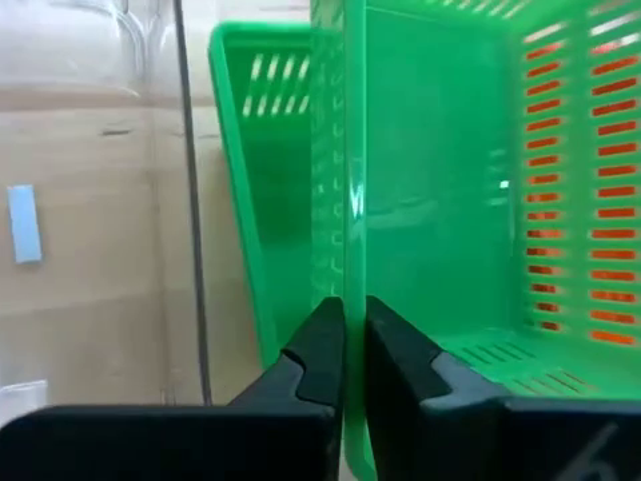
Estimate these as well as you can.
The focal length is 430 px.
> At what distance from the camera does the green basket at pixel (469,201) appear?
19.1 centimeters.
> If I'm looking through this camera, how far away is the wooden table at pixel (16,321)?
16.9 centimeters.
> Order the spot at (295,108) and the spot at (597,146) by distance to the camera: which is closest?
The spot at (597,146).
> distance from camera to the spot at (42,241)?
17.7 centimeters.
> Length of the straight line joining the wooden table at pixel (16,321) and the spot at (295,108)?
15.5 centimeters.
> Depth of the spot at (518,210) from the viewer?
19.8 centimeters.
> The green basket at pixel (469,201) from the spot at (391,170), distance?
3.9 centimeters.
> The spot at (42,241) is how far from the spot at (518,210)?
20.8 centimeters.
